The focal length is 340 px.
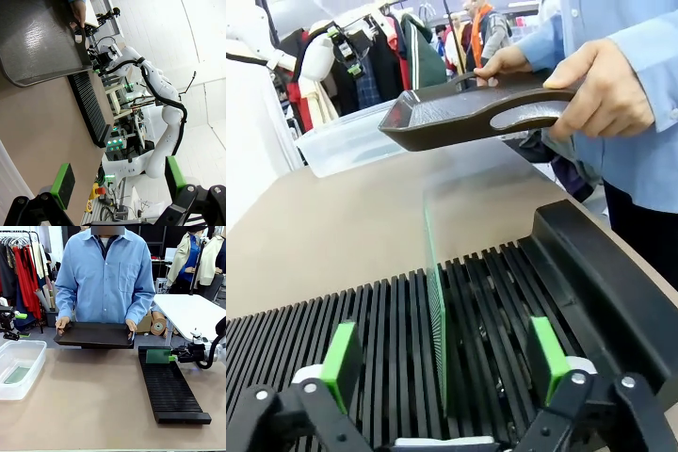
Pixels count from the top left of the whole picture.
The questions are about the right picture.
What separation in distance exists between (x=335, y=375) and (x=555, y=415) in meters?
0.075

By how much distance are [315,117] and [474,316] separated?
1.921 m

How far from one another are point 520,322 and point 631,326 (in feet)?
0.249

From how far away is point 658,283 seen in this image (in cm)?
21.8

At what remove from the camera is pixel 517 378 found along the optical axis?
16.8 centimetres

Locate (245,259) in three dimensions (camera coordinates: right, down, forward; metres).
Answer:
(-0.315, 0.050, 0.453)

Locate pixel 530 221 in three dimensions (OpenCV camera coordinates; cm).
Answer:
(8.0, -0.5, 34.2)

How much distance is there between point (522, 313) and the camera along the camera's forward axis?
0.211 m

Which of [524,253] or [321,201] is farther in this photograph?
[321,201]

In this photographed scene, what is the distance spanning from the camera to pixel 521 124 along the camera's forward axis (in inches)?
12.62

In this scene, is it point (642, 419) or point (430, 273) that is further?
point (430, 273)

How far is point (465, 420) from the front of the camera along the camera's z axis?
0.502 ft

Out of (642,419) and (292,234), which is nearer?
(642,419)

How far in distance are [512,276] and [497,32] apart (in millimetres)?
3193

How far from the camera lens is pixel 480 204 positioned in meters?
0.404

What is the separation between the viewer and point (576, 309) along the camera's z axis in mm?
198

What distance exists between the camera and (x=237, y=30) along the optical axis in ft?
2.168

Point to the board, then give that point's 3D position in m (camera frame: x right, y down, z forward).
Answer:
(435, 311), at (-0.011, 0.058, 0.227)
